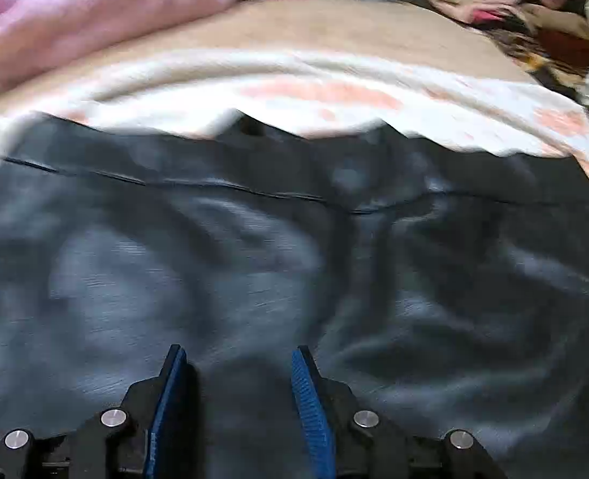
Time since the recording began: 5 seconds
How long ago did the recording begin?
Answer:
5 seconds ago
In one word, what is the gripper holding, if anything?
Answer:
Nothing
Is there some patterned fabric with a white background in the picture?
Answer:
Yes, there is white fabric with a pinkish-orange pattern.
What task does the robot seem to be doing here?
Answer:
It seems to be handling or folding a garment laid out on a surface.
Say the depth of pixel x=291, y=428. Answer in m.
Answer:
That's 0.095 m.
